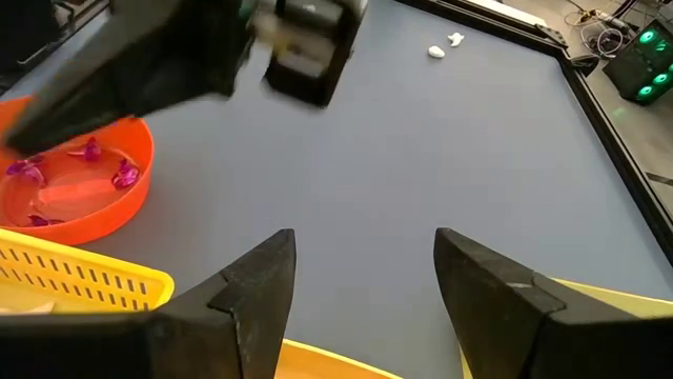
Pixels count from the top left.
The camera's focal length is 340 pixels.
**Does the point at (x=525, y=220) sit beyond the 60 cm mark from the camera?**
nope

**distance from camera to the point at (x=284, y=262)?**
Somewhere near 8.4 cm.

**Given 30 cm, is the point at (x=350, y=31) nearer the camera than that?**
yep

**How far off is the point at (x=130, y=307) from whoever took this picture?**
I'd estimate 21.7 cm.

